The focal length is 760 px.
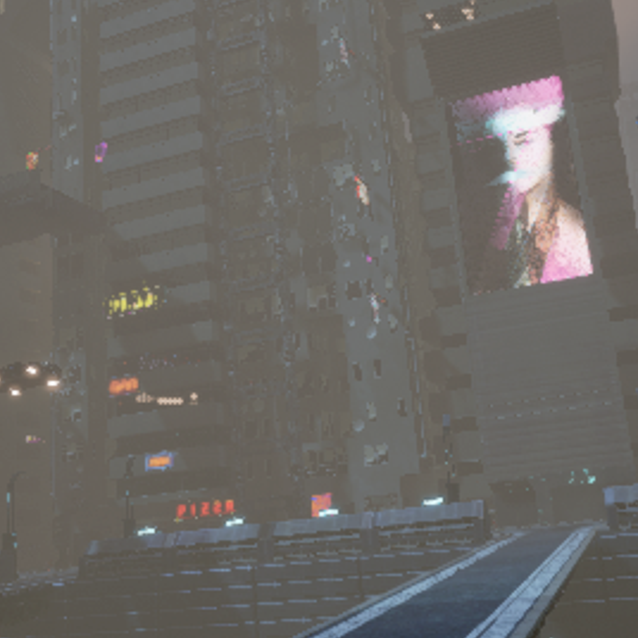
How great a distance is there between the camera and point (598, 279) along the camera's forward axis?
1870 inches

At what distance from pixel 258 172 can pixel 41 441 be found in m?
34.0

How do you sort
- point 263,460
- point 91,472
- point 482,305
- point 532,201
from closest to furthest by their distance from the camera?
point 482,305 → point 263,460 → point 91,472 → point 532,201

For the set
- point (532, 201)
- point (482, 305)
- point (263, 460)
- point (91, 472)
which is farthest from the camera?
point (532, 201)

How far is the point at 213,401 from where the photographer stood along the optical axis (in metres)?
55.5

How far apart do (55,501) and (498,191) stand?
46395 millimetres

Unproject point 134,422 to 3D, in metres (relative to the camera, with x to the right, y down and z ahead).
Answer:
(-13.24, 7.60, 57.29)

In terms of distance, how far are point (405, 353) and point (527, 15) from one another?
2419cm

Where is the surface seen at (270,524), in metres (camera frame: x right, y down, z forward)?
(-2.56, 11.43, 42.56)

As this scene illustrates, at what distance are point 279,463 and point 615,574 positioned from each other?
1064 inches

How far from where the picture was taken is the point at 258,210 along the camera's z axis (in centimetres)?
6005

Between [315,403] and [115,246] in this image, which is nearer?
[315,403]

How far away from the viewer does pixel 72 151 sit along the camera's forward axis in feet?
218

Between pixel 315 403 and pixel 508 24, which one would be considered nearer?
pixel 508 24

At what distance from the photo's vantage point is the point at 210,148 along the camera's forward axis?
61.0m

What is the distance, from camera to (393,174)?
5912cm

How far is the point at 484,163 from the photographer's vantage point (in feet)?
236

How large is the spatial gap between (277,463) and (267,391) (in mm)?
5287

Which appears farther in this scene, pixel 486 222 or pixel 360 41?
pixel 486 222

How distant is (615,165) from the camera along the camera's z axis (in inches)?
2023

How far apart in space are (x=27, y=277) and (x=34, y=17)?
26392 mm

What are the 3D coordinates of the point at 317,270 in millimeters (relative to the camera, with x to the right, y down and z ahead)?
(101, -3633, 57344)

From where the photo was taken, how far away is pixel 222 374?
186ft
